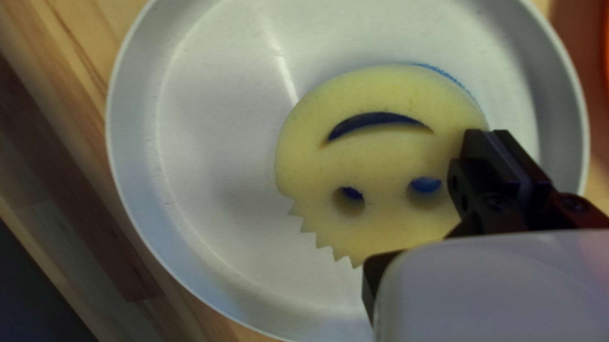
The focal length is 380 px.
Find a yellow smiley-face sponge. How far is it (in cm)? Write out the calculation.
Location: (363, 151)
Opposite edges: (281, 193), (487, 125)
Span in pixels = sqrt((487 - 281)^2 + (193 - 125)^2) = 217 px
Actual span: about 9.4 cm
Distance = focal length * actual span / span in pixels = 380 * 9.4 / 217 = 16.5 cm
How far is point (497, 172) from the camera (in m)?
0.122
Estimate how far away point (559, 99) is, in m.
0.180
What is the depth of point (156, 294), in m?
0.283
